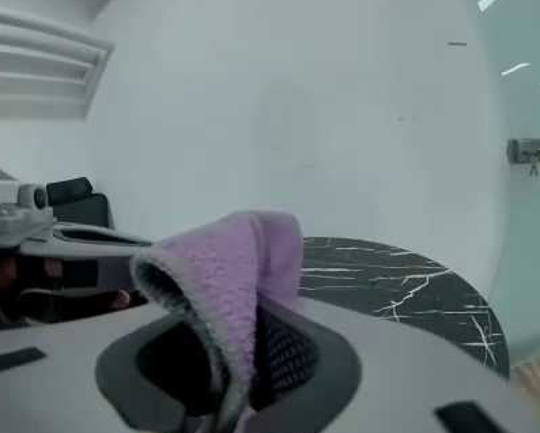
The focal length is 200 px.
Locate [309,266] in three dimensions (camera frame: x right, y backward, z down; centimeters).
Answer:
(11.8, -61.8, 14.7)

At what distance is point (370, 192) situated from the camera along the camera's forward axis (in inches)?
29.08

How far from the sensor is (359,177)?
73.8cm

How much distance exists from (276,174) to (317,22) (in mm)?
642

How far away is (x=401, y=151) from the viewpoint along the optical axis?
668mm

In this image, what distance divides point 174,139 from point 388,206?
101.0cm

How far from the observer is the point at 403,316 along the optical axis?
37.4 cm

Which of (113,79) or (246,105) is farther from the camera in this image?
(113,79)

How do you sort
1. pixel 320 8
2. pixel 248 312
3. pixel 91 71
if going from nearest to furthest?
pixel 248 312 < pixel 320 8 < pixel 91 71

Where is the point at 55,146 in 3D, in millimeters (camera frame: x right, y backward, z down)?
(-1552, -951, -475)

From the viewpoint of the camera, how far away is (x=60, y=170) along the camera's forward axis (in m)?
1.007

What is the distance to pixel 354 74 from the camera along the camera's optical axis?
63.8cm

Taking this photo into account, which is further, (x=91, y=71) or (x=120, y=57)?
(x=91, y=71)

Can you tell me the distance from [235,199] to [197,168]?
252 mm

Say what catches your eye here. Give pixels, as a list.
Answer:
- cloth [231, 271]

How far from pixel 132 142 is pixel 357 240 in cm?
130.9

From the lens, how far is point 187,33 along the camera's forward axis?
0.743 metres

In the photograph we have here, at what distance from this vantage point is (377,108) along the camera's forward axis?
2.141ft
